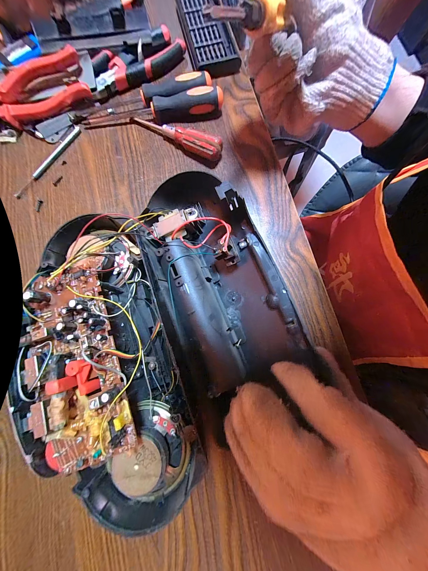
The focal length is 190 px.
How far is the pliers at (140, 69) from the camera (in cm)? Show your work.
Edges: (94, 93), (186, 50)
Actual span parallel to the image plane ≈ 14.9 cm
Apparent span = √((186 - 94)² + (93 - 50)²) = 102 px
Depth = focal length · actual span / apparent span = 190 · 14.9 / 102 = 27.8 cm
